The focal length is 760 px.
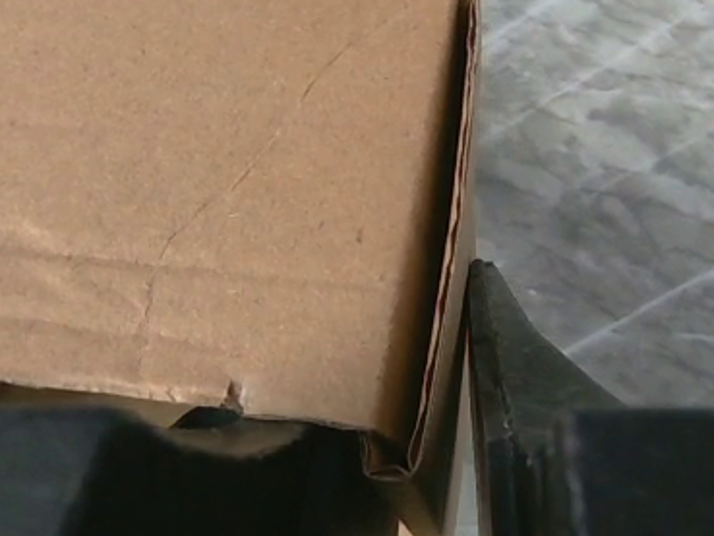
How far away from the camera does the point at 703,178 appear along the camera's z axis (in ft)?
0.744

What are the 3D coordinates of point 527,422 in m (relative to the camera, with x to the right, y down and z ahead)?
(0.017, 0.015, 0.074)

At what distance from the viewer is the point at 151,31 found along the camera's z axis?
9.5cm

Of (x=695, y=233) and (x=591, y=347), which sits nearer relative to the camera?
(x=695, y=233)

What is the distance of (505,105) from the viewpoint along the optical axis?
257 mm

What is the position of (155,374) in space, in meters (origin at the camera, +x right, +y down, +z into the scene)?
(-0.019, 0.010, 0.079)

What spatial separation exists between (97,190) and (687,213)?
19.7 cm

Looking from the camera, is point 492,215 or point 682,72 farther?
point 492,215

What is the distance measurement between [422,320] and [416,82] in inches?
1.09

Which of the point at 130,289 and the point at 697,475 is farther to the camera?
the point at 130,289

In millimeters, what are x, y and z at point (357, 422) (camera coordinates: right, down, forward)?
(0, 15, 78)

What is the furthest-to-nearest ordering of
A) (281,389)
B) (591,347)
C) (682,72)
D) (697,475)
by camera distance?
(591,347) > (682,72) > (281,389) > (697,475)

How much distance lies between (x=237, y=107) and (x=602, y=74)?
0.181 m

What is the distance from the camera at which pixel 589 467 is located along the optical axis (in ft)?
0.107

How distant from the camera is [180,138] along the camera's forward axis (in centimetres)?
8.8

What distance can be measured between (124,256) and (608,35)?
0.647 ft

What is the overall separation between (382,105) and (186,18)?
0.092ft

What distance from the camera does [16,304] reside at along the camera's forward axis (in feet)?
0.274

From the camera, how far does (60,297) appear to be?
0.083 meters

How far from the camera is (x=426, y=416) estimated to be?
85mm

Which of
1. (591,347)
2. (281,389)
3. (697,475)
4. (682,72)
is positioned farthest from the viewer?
(591,347)

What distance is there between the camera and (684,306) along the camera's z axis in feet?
0.782

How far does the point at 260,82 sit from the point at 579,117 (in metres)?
0.178
